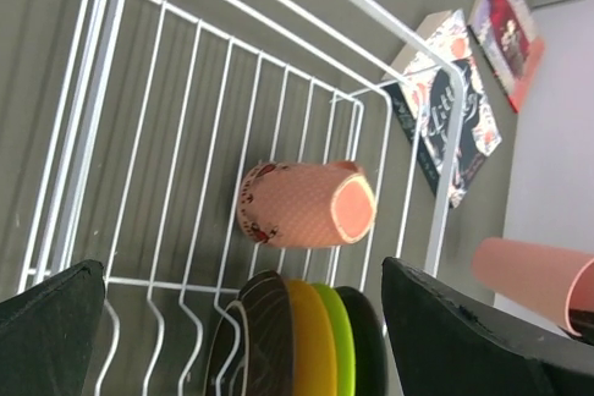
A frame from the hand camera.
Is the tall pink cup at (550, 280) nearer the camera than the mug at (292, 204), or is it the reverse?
mug
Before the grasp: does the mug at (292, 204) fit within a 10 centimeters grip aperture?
yep
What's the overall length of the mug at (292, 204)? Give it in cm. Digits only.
10
